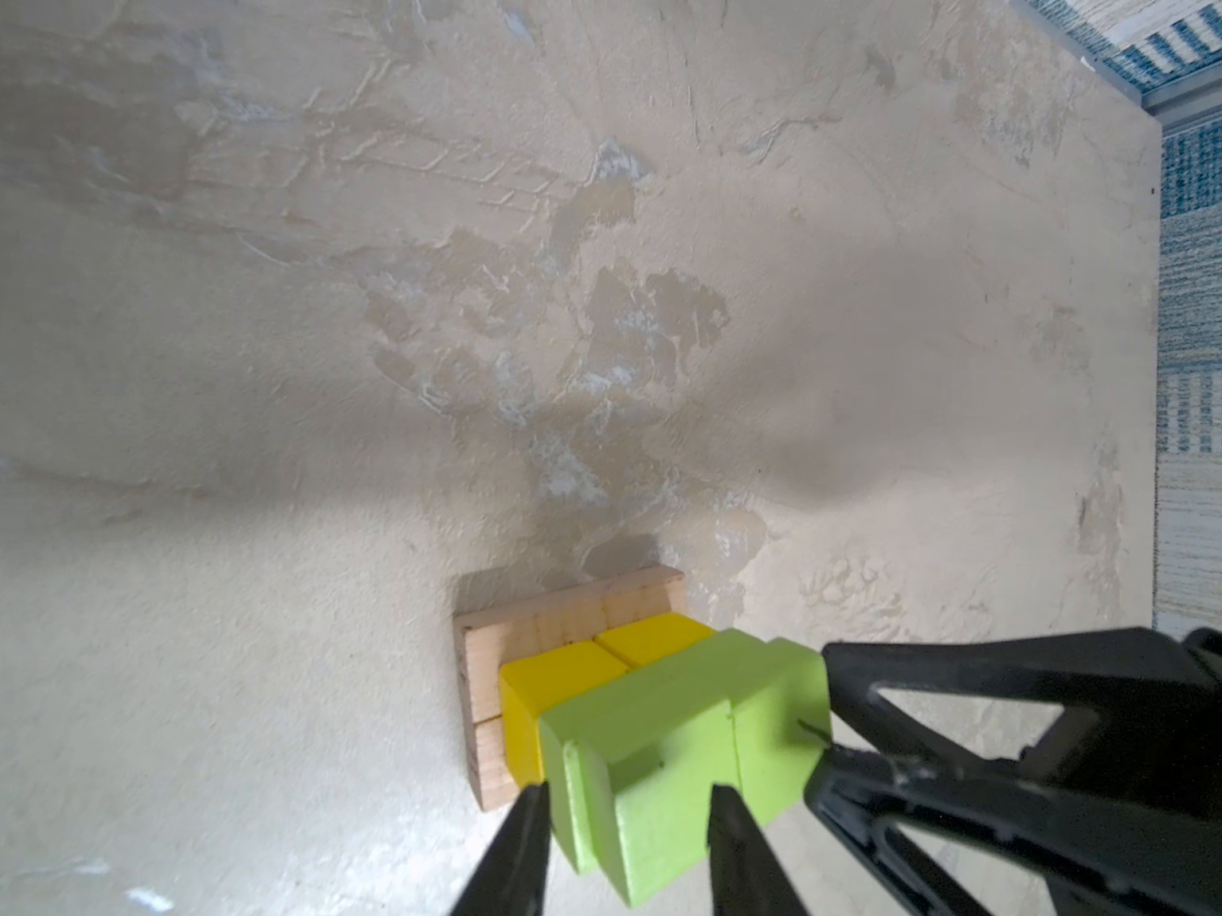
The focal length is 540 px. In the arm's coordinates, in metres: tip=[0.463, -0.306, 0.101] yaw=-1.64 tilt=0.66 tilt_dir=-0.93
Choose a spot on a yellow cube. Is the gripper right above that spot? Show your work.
Yellow cube: pixel (546, 679)
Spot straight below the gripper: (595, 738)
Gap right in the image ≈ 0.005 m, after correcting for the viewing angle (in raw pixels, the point is left of the landing spot)
Gap up in the image ≈ -0.006 m, after correcting for the viewing angle (in raw pixels, the point is above the landing spot)
Image right, in the arm's axes = (cos(yaw), sin(yaw)) = (cos(-1.64), sin(-1.64)) = (-0.069, -0.998)
Image up, in the arm's axes = (-sin(yaw), cos(yaw)) = (0.998, -0.069)
Move = gap right * image right + gap up * image up = 0.005 * (-0.069, -0.998) + (-0.006) * (0.998, -0.069) = (-0.006, -0.005) m
Goal = tip + move = (0.463, -0.306) + (-0.006, -0.005) = (0.457, -0.311) m
Length of the move = sqrt((-0.006)^2 + (-0.005)^2) = 0.008 m
Lined up (within 0.02 m)? 0.008 < 0.02, so yes
